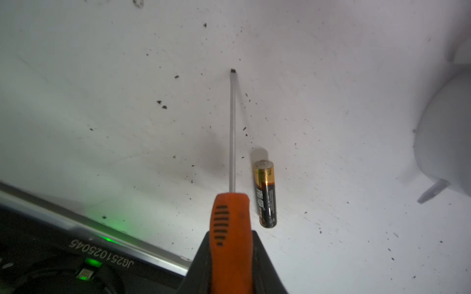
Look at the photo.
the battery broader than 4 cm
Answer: no
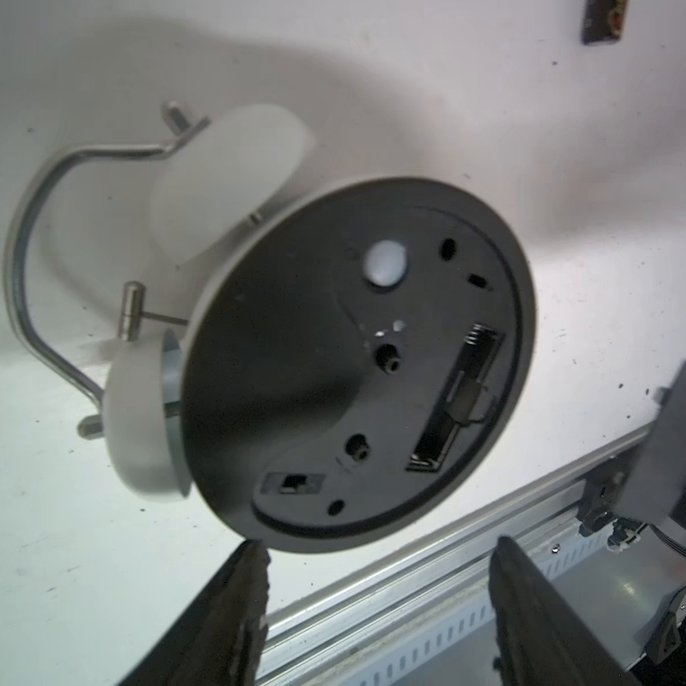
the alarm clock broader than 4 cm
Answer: yes
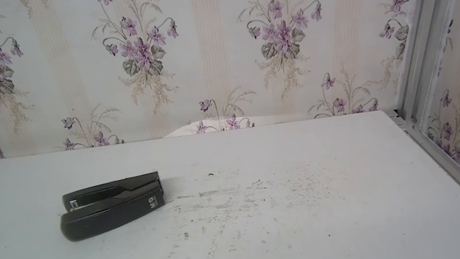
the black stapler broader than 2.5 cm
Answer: yes
